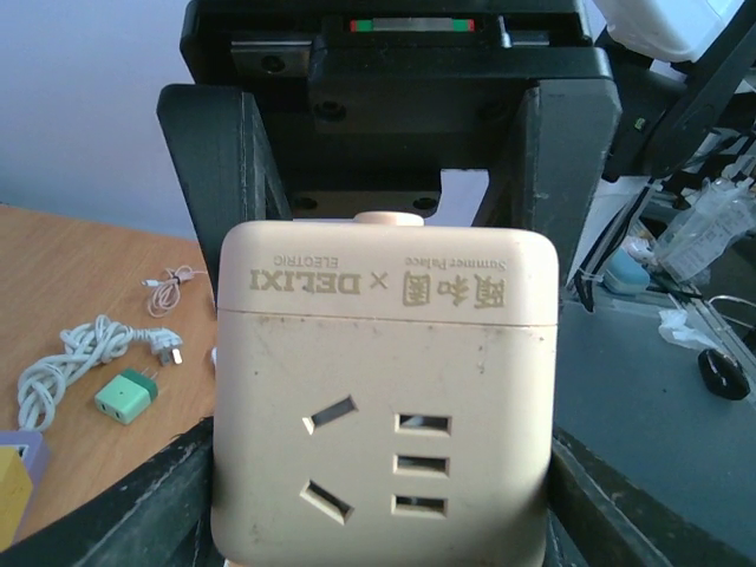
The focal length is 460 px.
Which way would a fan aimed from the purple power strip at the adapter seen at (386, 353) push the air, left or right as seen by the camera?
1) right 2) left
-> 1
Suppose the robot picks up the purple power strip, then the adapter. Which way does its hand move between the picks, right or left?
1) left 2) right
-> 2
Would the purple power strip need a longer hook than the adapter to pull it in to the camera?
1) no 2) yes
-> 2
Would it be incorrect to say the adapter sits farther from the lens than the purple power strip?
1) no 2) yes
-> 2
